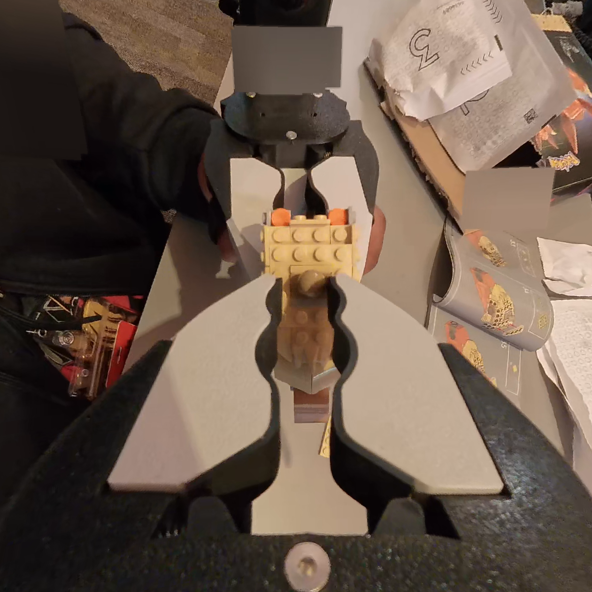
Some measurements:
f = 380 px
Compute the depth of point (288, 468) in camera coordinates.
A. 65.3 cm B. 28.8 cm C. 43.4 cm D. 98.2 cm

B

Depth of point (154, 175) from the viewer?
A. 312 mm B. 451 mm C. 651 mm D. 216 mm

A

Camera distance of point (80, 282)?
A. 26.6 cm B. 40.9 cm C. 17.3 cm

A

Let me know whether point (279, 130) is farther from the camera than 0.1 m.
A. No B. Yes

B

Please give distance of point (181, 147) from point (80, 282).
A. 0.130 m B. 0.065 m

A

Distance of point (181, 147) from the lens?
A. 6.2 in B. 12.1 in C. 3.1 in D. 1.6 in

B

